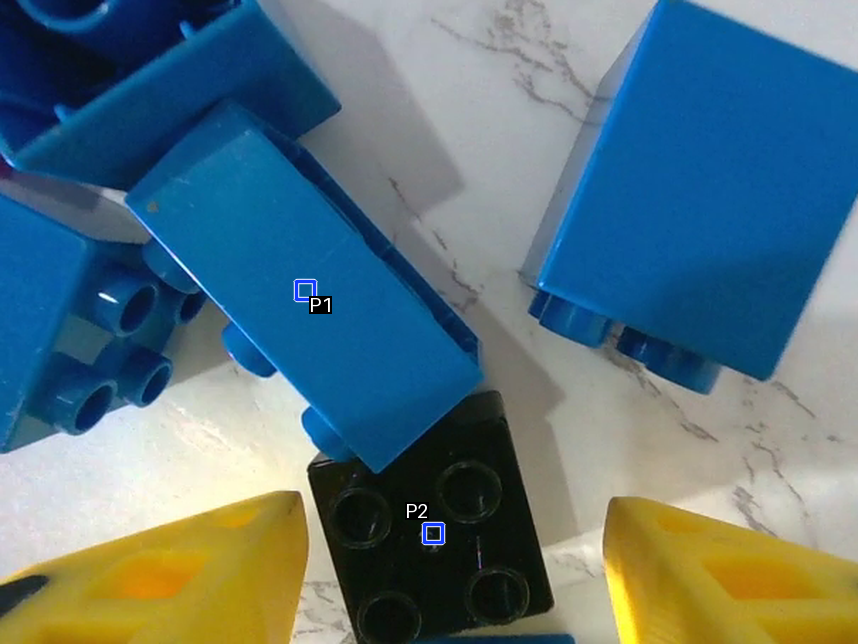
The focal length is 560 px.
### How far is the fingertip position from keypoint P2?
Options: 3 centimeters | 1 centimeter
1 centimeter

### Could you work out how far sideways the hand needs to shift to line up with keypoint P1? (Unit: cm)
2 centimeters left

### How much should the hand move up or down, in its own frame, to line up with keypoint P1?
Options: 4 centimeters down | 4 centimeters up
4 centimeters up

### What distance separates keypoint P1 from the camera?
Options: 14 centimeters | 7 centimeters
7 centimeters

